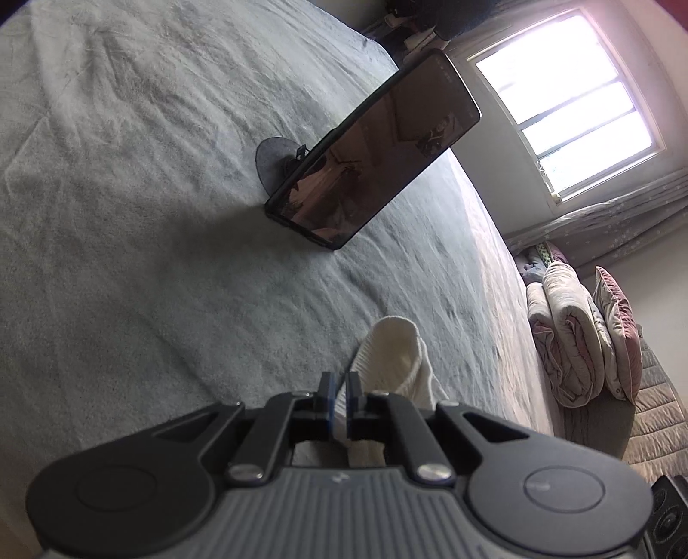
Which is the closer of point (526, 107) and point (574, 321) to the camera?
point (574, 321)

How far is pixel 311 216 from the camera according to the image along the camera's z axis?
22.6 centimetres

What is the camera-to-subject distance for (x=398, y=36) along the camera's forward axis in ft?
5.69

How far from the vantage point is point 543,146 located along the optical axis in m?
2.03

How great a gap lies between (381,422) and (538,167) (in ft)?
9.03

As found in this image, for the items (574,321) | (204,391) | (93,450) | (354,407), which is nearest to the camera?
(93,450)

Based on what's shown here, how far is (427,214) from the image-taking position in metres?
0.50

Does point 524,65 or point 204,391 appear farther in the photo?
point 524,65

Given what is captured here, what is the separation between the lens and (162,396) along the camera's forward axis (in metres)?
0.11

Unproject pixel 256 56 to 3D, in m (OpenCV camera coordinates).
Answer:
(-0.097, -0.288, 0.286)

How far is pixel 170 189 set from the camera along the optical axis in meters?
0.15

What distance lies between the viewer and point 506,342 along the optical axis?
2.120ft

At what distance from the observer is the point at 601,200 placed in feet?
6.02

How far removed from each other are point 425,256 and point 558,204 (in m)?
2.45

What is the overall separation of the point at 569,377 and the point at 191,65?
1509 mm

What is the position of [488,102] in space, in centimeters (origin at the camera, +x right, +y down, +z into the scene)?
(116.0, -156.2, 195.3)

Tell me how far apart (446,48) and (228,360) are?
2.69m

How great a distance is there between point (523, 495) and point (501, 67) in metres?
2.93

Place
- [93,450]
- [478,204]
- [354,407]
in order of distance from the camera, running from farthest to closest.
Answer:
[478,204] > [354,407] > [93,450]

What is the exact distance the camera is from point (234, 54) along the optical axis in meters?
0.25

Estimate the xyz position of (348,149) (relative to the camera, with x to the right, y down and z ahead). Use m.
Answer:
(0.006, -0.100, 0.194)

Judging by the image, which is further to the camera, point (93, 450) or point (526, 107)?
point (526, 107)

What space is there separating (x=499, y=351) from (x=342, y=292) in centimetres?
45.3
